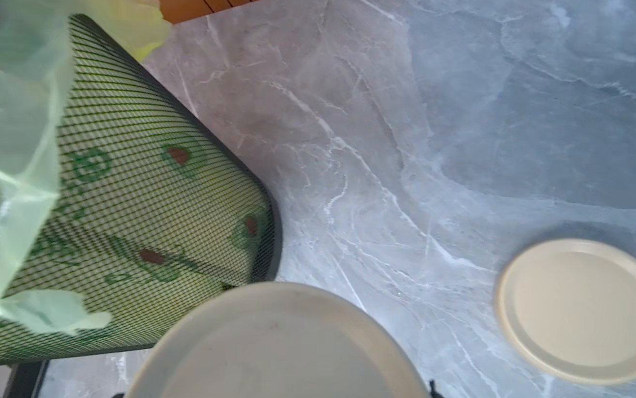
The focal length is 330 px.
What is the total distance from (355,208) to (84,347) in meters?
0.234

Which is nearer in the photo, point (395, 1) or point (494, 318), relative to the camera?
point (494, 318)

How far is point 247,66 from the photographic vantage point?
0.429m

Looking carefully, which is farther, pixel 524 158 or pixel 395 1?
pixel 395 1

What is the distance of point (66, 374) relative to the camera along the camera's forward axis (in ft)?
1.258

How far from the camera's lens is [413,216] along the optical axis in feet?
0.942

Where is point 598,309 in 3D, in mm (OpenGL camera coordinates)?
(165, -62, -213)

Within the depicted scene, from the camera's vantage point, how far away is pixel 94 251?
15.4 centimetres

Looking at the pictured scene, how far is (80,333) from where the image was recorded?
168 mm

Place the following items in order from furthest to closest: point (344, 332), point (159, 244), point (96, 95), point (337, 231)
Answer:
point (337, 231) > point (159, 244) > point (96, 95) > point (344, 332)

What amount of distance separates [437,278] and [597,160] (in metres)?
0.130

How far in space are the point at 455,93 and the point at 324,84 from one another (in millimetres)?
132

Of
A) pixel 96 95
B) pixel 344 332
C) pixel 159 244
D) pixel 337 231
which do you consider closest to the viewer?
pixel 344 332

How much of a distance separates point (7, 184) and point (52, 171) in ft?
0.040

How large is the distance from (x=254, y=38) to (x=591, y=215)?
1.292 feet

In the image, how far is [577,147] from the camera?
0.264 metres

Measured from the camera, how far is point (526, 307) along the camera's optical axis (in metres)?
0.225

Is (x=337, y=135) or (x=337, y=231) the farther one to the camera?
(x=337, y=135)

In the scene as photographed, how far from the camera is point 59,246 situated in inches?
5.45

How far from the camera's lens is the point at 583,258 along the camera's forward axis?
0.734 ft

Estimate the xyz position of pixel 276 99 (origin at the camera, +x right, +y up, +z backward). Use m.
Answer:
(-0.052, 0.108, -0.392)

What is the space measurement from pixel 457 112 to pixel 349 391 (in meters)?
0.273

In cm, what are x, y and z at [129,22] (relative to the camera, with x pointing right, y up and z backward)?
(-12.2, 10.6, -20.4)
